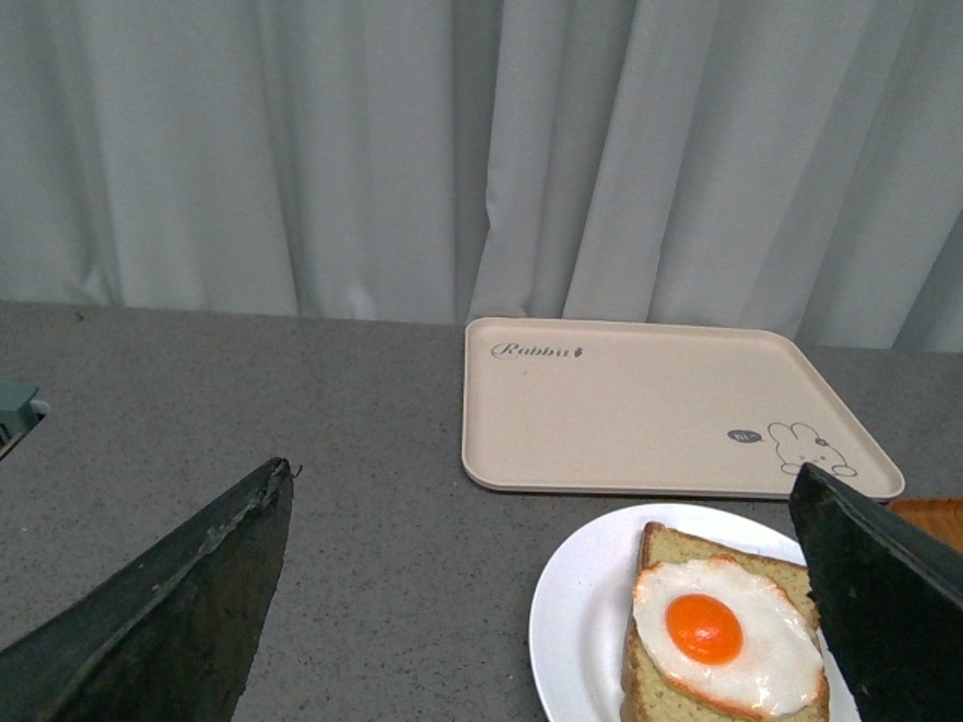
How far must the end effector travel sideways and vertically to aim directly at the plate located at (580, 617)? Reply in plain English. 52 mm right and 246 mm down, then it's aligned.
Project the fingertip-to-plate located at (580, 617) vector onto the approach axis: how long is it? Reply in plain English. That'd be 165 mm.
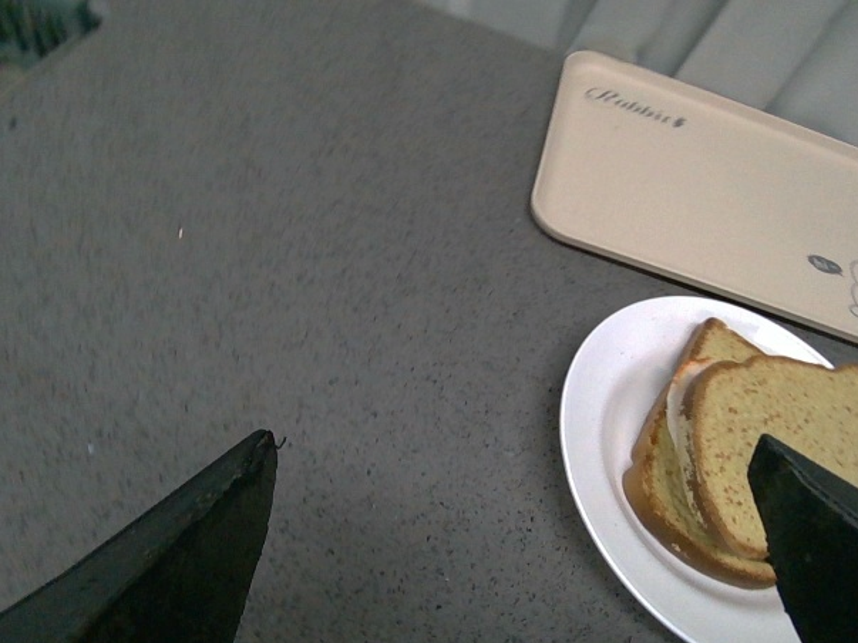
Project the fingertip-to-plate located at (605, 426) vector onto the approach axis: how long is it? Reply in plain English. That'd be 188 mm.
